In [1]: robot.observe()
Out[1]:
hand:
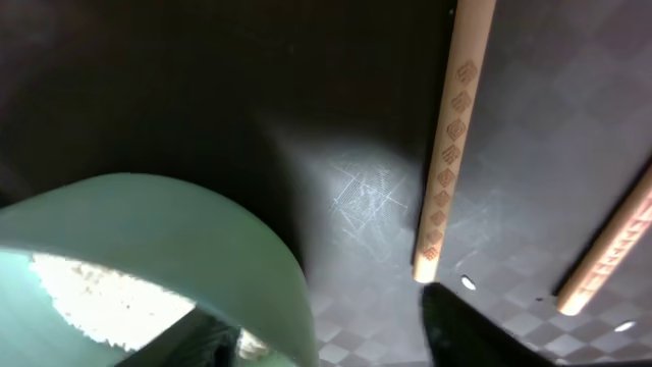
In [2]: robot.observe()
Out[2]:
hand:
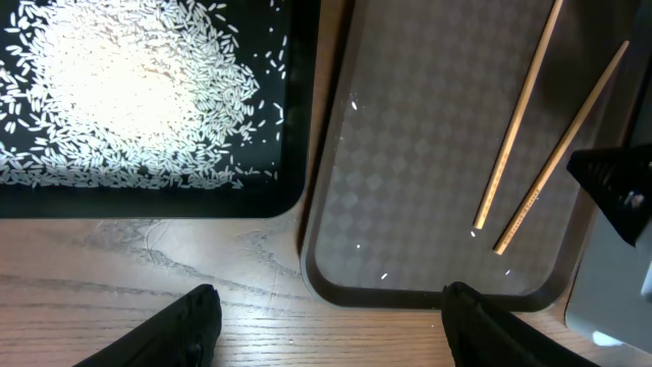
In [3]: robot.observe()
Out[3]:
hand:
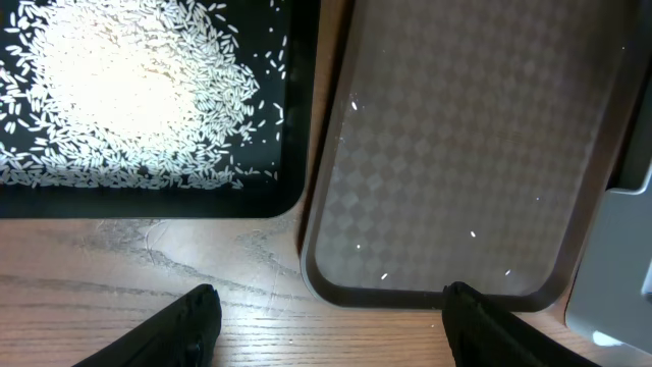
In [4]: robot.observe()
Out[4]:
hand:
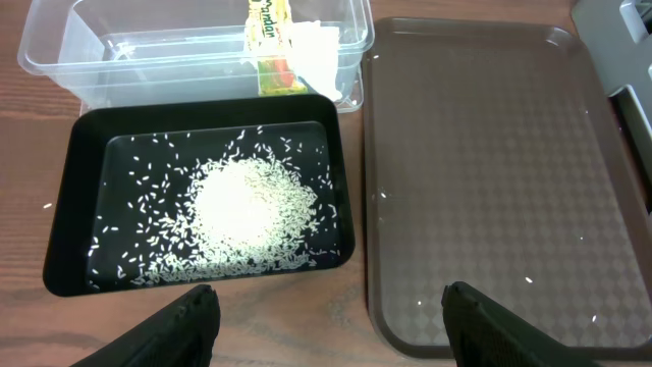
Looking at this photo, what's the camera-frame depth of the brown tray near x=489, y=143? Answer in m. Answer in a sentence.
That's 0.381 meters.
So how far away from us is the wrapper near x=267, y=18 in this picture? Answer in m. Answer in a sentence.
It's roughly 0.356 meters from the lens.
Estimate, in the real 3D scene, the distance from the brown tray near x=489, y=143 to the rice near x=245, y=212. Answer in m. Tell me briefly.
Approximately 0.285 meters.
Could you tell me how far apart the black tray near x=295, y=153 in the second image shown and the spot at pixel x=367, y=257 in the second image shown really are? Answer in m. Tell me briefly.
Roughly 0.111 meters.
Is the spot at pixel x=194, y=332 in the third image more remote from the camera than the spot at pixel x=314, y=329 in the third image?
no
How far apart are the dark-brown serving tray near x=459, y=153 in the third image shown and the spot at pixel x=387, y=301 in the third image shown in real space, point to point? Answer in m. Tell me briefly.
0.141 meters
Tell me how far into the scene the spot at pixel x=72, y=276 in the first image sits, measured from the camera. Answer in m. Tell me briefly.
Looks like 0.110 meters.
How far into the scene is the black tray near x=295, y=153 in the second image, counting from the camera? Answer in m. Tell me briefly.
Close to 0.227 meters.
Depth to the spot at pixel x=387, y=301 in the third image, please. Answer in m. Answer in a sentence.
It's roughly 0.285 meters from the lens.
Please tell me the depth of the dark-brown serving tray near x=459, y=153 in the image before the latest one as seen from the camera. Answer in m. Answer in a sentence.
I'd say 0.283 meters.
